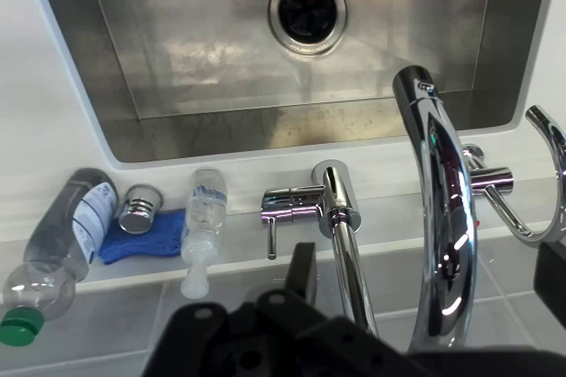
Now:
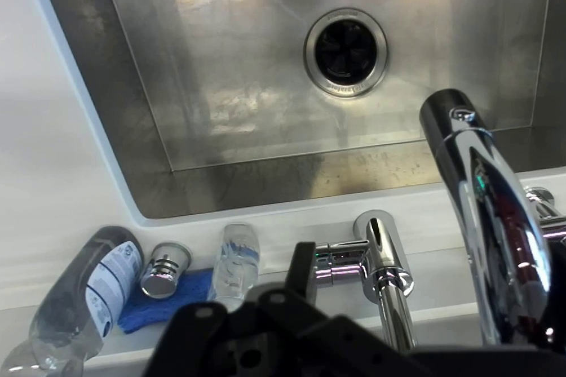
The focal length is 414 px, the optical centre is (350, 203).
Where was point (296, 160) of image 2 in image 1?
[259, 113]
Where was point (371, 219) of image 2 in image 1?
[328, 168]
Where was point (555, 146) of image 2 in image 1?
[490, 109]
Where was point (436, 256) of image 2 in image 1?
[383, 202]
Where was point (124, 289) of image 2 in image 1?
[104, 225]
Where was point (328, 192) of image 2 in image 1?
[290, 143]
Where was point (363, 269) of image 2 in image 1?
[319, 209]
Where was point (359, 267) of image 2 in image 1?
[316, 208]
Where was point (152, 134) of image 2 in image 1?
[120, 83]
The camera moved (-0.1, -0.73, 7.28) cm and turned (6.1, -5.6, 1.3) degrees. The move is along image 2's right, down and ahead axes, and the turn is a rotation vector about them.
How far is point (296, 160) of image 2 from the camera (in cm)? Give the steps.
Match in image 1: (259, 113)
Lens distortion: small
Without the rotation = (259, 113) rotated by (-6.1, 5.6, -1.3) degrees = (300, 161)
Shift in x = 300 - 296 = 4 px, too small to triangulate
Depth ≈ 63.6 cm
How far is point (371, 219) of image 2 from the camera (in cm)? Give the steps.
Match in image 1: (328, 168)
Lens distortion: small
Without the rotation = (328, 168) rotated by (-6.1, 5.6, -1.3) degrees = (368, 212)
Shift in y = 212 - 219 = -7 px, too small to triangulate
Depth ≈ 50.3 cm
